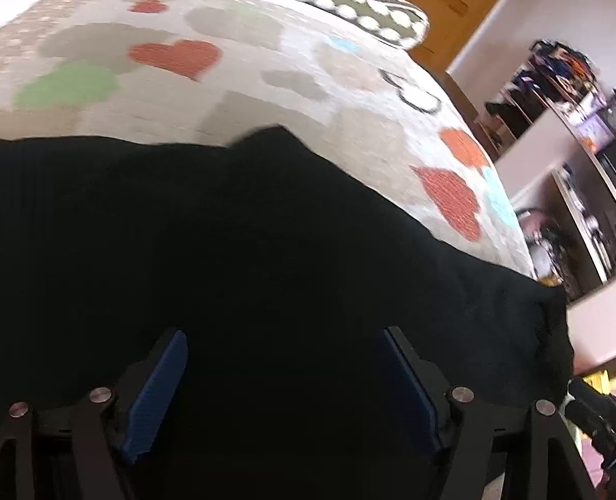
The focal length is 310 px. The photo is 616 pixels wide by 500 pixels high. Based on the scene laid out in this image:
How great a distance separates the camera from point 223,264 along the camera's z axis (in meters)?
0.134

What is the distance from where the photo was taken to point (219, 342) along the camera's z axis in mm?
121

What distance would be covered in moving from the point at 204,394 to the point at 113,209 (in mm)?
88

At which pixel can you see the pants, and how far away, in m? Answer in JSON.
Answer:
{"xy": [196, 246], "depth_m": 0.131}

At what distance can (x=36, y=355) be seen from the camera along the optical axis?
3.22 inches

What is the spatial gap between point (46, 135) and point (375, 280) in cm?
22.6

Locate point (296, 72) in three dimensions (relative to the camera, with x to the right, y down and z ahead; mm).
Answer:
(-9, -190, 300)

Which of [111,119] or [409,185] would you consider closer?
[111,119]

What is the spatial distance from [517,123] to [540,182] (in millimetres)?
677

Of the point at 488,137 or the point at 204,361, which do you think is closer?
the point at 204,361

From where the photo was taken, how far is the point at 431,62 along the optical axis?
8.252 feet

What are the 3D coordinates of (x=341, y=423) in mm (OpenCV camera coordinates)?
(16, 77, 125)

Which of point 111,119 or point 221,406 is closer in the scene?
point 221,406

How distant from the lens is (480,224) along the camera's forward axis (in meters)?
0.292

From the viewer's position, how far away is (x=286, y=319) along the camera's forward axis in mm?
137

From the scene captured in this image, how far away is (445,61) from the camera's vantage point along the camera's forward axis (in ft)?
8.245

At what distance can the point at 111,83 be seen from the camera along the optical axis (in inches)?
7.43

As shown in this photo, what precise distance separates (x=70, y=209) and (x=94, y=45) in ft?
0.759
